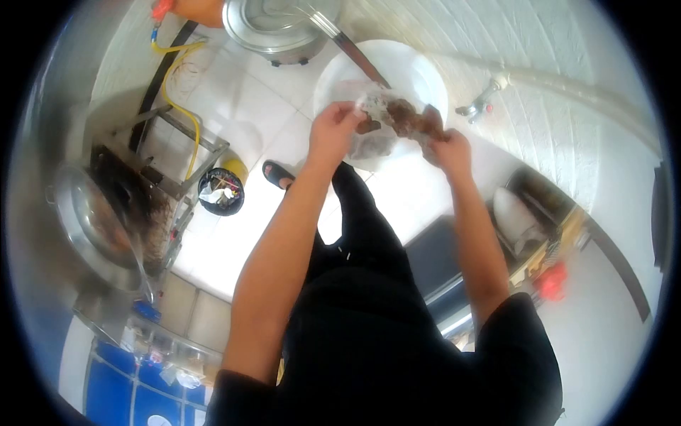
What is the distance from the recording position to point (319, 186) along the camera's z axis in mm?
332

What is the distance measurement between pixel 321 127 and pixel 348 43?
39.2cm

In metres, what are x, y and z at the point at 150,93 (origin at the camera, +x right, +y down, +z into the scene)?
(-1.155, -0.765, 0.785)

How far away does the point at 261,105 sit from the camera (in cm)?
108.0

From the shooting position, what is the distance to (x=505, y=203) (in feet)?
6.08

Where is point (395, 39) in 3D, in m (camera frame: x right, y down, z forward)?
(0.236, -0.722, 0.635)

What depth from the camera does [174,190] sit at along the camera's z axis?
2.113 feet

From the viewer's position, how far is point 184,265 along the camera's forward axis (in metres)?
1.96

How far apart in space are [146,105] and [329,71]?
4.077 feet

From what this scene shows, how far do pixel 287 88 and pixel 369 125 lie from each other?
698mm

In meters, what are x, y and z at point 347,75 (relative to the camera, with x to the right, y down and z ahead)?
(0.032, -0.452, 0.586)

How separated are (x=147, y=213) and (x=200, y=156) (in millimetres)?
738

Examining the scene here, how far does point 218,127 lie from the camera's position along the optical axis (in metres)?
1.13

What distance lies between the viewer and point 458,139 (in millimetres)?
371

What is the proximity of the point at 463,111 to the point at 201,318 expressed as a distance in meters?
2.62

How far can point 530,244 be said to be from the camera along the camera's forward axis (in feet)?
4.79

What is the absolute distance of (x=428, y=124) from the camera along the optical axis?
0.43 meters

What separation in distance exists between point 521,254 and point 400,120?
190.0cm
